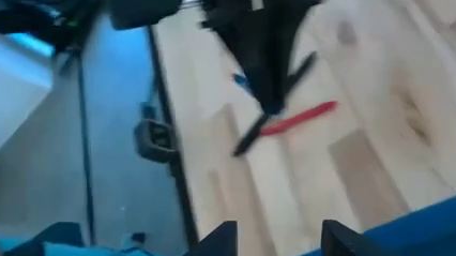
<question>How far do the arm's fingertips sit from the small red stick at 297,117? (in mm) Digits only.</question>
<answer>271</answer>
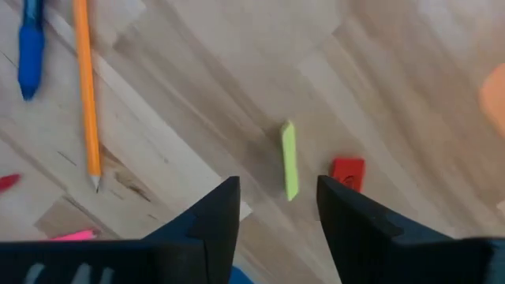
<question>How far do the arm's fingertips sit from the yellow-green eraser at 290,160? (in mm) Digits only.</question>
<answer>62</answer>
